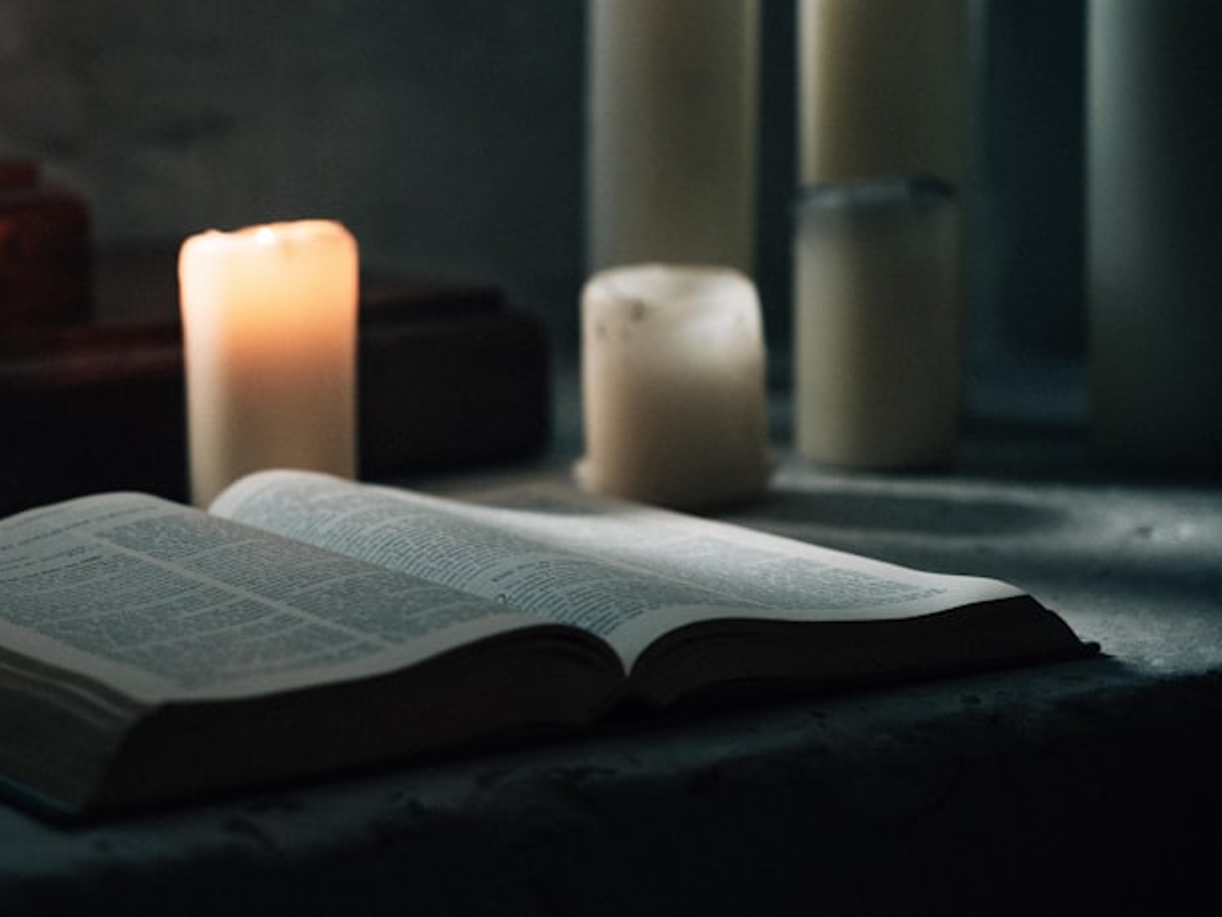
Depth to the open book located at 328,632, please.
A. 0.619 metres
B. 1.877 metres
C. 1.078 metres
C
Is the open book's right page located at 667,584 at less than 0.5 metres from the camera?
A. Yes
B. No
B
